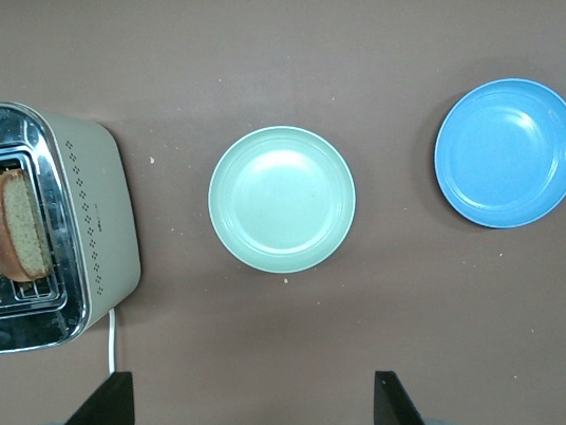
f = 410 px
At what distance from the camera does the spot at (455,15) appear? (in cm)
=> 55.4
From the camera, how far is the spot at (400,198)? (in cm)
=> 57.9
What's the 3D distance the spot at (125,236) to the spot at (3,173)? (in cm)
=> 17.2
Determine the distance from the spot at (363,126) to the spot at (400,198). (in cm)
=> 11.3
